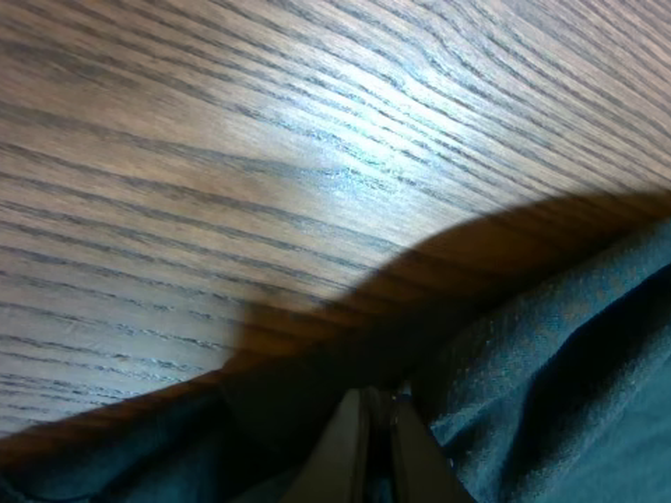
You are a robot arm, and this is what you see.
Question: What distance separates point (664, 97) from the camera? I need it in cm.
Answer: 14.1

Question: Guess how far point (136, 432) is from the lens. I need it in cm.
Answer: 13.5

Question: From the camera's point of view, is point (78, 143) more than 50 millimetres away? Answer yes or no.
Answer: yes

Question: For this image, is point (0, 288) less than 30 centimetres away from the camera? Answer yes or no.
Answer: yes

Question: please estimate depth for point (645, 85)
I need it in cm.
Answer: 13.9

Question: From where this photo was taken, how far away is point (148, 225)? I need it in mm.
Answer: 121

